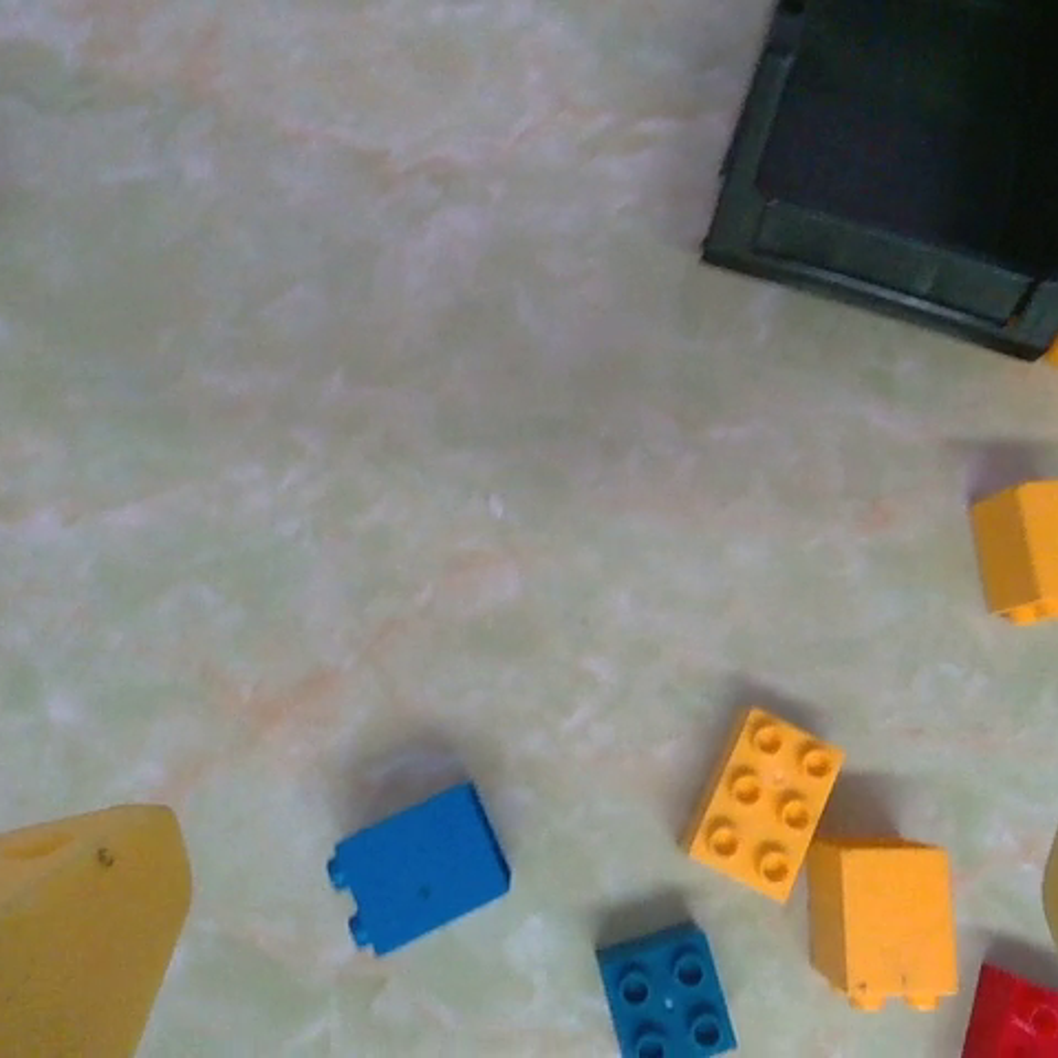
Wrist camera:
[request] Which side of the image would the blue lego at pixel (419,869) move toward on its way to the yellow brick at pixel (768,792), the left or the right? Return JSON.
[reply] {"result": "right"}
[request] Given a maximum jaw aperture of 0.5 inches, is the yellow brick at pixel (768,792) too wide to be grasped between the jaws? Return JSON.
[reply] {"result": true}
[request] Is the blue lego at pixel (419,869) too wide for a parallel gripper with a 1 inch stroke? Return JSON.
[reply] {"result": true}
